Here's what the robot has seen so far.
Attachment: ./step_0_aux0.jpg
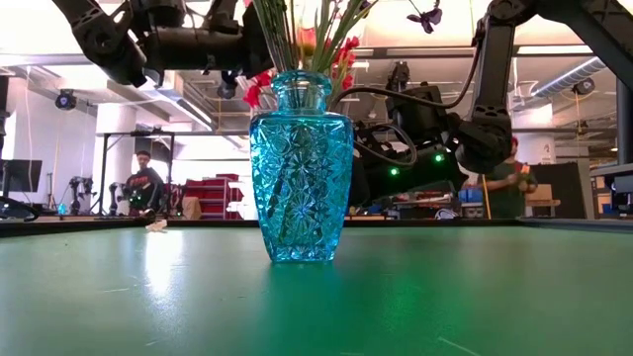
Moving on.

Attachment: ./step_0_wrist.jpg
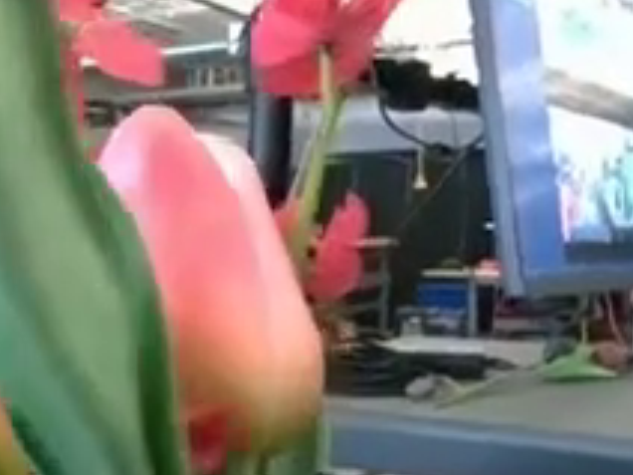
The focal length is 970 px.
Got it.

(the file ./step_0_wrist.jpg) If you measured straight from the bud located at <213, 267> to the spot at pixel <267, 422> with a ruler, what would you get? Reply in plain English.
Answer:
It's about 1.9 centimetres.
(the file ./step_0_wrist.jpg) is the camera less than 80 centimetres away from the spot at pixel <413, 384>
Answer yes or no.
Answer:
no
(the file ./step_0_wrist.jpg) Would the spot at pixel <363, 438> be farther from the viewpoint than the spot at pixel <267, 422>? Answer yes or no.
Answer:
yes
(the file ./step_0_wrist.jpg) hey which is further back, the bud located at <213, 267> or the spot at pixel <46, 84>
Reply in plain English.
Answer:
The bud located at <213, 267> lies farther out.
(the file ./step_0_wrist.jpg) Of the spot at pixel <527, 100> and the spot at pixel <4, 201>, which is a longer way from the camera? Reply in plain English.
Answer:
The spot at pixel <527, 100> sits farther back.
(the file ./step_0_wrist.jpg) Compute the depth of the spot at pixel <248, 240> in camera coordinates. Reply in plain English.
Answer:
The depth is 11.4 centimetres.
